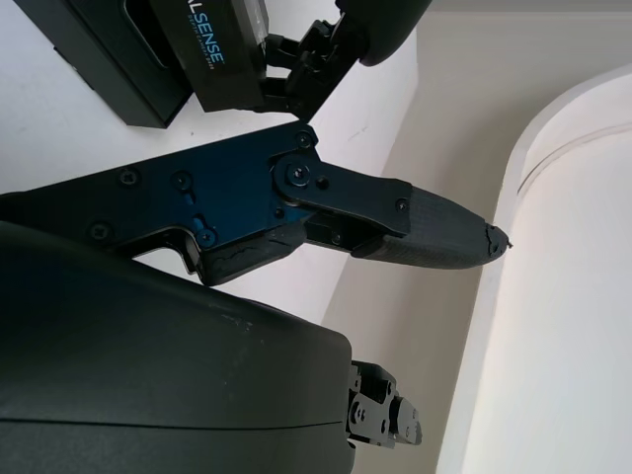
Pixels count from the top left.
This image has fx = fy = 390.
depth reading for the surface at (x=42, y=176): 8.9 inches
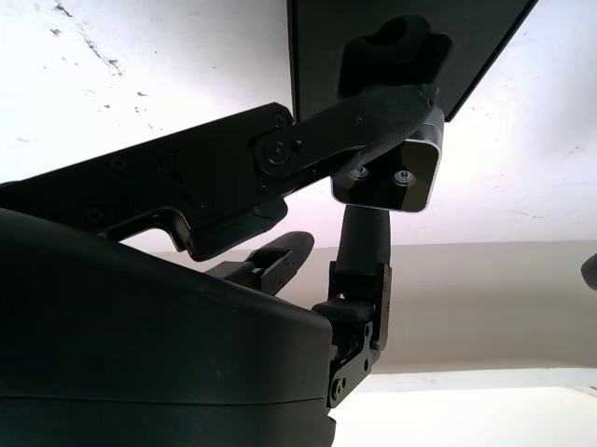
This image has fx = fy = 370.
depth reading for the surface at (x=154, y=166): 3.0 inches
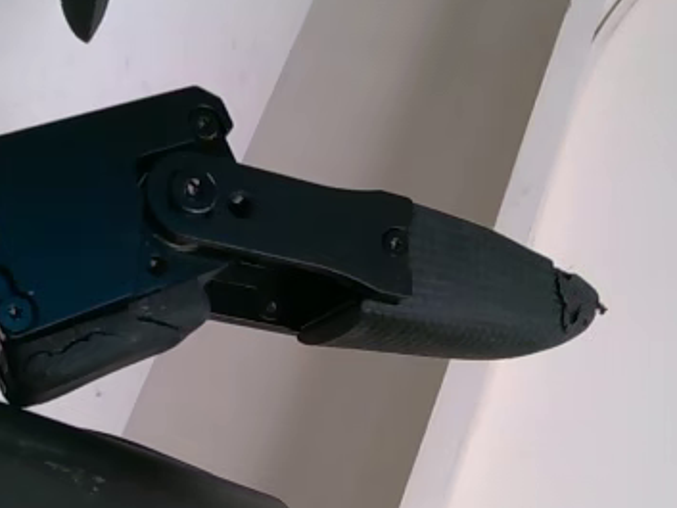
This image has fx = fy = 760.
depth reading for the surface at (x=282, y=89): 30.5 inches
